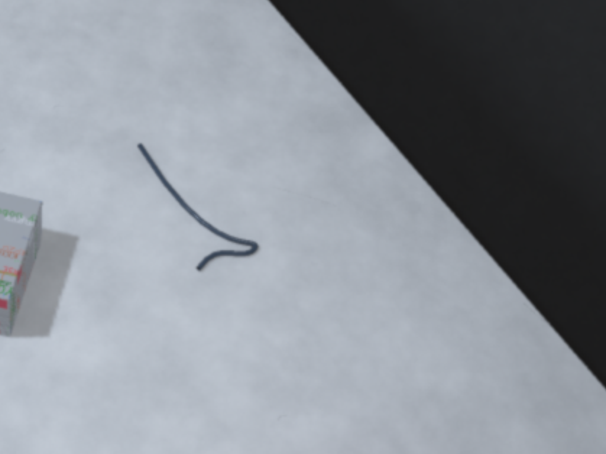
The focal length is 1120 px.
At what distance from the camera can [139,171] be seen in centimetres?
101.9

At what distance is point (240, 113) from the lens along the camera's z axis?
42.62 inches

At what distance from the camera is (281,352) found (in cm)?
94.4

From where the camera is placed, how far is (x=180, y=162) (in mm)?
1034

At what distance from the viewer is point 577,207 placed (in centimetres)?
109.6

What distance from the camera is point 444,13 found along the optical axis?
1138mm

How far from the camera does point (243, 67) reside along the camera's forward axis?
111.7 cm

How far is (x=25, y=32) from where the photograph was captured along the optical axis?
3.559ft

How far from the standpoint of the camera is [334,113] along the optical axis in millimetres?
1107

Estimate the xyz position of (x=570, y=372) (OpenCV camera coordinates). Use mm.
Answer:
(234, 127, 993)
